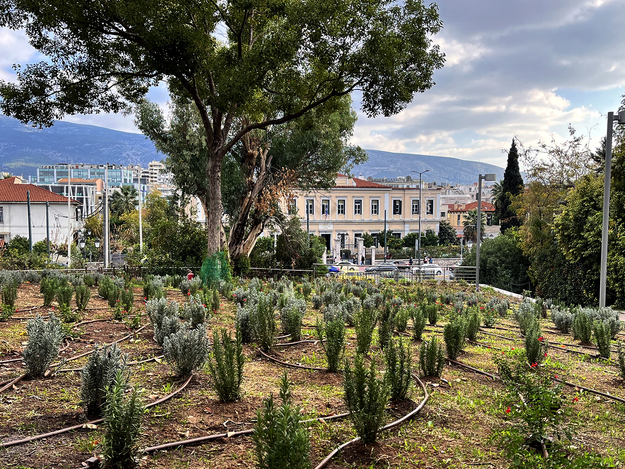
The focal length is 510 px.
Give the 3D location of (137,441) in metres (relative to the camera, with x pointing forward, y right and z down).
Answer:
(3.25, -1.12, 1.33)

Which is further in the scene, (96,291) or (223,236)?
(223,236)

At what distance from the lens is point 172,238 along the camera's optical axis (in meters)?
22.2

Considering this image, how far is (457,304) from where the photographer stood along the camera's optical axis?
11625 mm

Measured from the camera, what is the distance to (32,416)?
3829 millimetres

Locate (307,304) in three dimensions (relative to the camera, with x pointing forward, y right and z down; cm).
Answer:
(1115, -10, 154)

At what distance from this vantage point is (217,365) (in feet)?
13.9

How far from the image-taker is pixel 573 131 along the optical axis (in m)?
28.4

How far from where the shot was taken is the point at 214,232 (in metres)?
15.8

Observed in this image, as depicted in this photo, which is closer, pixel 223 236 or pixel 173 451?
pixel 173 451

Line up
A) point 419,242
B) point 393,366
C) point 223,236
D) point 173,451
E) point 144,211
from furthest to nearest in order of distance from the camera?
point 144,211, point 419,242, point 223,236, point 393,366, point 173,451

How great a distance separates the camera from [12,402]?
4.09 meters

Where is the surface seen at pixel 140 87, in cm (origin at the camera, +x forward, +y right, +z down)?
(1580, -532, -455)

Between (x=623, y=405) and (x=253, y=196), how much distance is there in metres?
18.4

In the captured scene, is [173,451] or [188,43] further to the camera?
[188,43]

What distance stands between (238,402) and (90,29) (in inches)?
505

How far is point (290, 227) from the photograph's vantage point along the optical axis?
85.4 ft

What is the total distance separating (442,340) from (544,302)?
6.78m

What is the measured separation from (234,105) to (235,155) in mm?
11289

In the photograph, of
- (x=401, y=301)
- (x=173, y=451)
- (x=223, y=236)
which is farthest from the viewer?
(x=223, y=236)

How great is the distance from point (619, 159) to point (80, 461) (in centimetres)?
2193

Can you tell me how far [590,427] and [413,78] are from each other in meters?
11.3

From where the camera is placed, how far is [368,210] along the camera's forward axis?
5917 centimetres
